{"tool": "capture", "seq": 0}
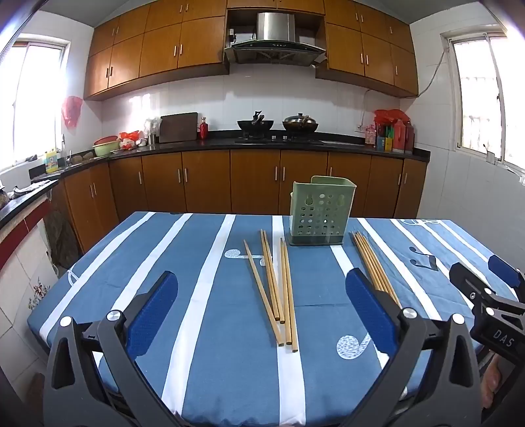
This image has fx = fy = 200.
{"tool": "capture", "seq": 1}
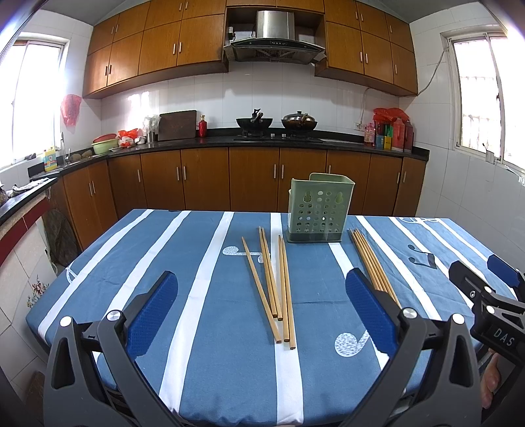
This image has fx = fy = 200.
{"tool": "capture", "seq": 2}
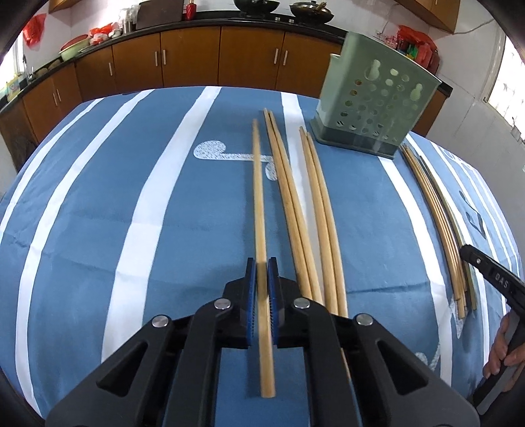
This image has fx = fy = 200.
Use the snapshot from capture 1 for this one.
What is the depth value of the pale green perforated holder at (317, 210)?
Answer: 40 cm
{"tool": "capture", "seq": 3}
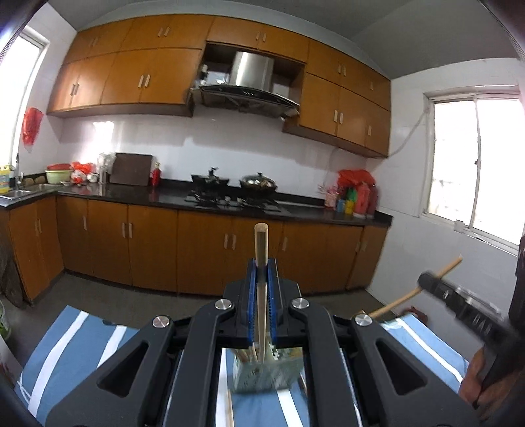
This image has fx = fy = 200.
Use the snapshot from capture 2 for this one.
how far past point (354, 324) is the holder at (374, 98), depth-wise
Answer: 11 cm
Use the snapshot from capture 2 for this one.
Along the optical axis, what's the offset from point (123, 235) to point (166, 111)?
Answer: 11 cm
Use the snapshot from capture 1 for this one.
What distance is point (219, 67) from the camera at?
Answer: 147 cm
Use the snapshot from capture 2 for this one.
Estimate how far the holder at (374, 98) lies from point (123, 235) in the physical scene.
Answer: 27 cm
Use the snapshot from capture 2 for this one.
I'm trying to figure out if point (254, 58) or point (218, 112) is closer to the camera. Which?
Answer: Point (218, 112)
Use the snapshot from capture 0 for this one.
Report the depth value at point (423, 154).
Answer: 153 cm
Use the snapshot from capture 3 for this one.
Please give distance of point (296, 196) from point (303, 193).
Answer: 9 cm
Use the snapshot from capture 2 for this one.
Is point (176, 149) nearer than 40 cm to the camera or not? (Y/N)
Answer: Y
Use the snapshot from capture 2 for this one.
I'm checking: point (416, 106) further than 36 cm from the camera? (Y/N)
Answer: N
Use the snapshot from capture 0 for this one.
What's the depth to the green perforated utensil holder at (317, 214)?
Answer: 41 cm
